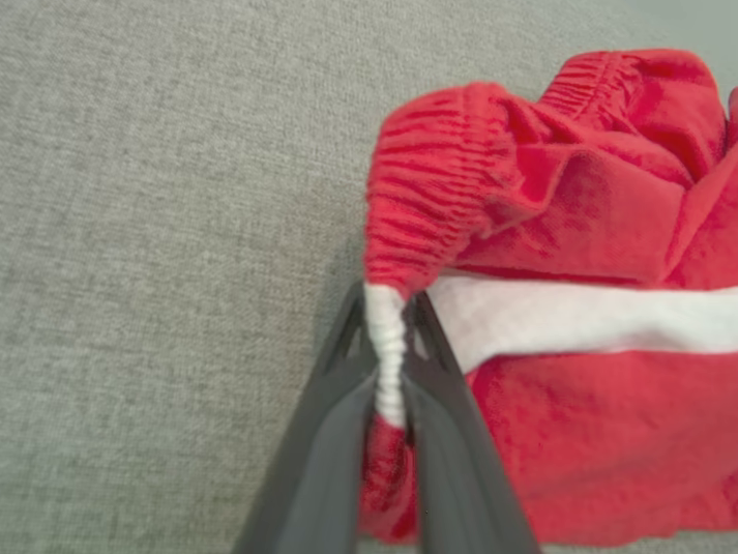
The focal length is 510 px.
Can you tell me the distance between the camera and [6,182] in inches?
4.03

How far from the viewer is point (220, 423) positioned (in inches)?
3.76

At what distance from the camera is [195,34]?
14.2cm

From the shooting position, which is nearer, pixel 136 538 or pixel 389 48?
pixel 136 538

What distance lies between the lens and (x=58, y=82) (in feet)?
0.387

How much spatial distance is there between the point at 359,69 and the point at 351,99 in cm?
1.6

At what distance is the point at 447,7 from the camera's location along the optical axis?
0.201 metres

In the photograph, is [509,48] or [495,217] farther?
[509,48]

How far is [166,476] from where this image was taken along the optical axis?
0.290 ft

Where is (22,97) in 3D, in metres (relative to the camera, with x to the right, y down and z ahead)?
(-0.079, -0.041, 0.113)

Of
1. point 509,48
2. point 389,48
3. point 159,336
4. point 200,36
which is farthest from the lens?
point 509,48

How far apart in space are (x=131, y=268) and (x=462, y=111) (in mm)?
72

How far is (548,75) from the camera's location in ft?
0.661

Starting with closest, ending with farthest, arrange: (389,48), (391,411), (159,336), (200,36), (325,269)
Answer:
(391,411), (159,336), (325,269), (200,36), (389,48)

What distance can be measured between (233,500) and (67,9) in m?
0.131

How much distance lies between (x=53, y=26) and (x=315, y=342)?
0.348 ft

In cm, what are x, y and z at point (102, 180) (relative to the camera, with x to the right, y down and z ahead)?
(-5.8, -2.1, 11.0)

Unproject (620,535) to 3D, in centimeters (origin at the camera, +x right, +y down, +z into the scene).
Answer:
(5.5, 5.7, 10.9)

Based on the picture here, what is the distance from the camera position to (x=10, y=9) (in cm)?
12.4

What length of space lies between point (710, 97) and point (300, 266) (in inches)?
6.07

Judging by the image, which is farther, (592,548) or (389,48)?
(389,48)

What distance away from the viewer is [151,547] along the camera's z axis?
0.273 feet

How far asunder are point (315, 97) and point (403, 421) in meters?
0.103
